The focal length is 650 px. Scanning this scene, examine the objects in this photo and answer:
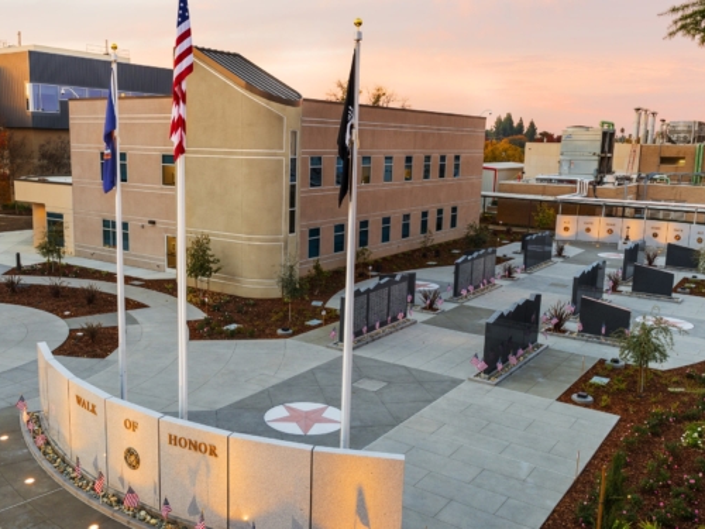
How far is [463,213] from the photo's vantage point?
46524mm

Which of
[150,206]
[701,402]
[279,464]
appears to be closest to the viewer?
[279,464]

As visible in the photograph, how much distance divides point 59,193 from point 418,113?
69.3 ft

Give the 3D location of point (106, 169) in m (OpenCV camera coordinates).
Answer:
(-5.09, -1.96, 13.18)

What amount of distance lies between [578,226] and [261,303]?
96.6ft

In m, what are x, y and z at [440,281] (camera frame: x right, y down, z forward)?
(4.36, 0.84, 33.10)

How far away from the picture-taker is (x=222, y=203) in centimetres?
2830

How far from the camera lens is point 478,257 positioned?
99.3 ft

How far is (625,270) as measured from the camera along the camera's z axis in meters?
32.8

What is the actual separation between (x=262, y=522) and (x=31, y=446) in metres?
6.17

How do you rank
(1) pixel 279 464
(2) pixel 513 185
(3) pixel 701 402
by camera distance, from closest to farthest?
(1) pixel 279 464, (3) pixel 701 402, (2) pixel 513 185

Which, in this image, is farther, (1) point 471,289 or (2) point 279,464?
(1) point 471,289

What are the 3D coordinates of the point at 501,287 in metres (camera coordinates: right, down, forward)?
(7.04, 1.07, 31.80)

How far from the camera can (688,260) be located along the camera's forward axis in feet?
121

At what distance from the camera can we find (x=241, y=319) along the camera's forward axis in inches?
964

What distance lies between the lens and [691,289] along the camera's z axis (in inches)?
1260

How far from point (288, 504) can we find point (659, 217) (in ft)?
161

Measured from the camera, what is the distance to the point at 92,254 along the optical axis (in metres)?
34.7

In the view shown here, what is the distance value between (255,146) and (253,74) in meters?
4.04

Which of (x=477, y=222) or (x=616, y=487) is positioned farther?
(x=477, y=222)

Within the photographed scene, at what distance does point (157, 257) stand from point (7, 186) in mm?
32992

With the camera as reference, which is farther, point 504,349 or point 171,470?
point 504,349

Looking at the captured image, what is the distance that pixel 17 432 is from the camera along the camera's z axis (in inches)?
563
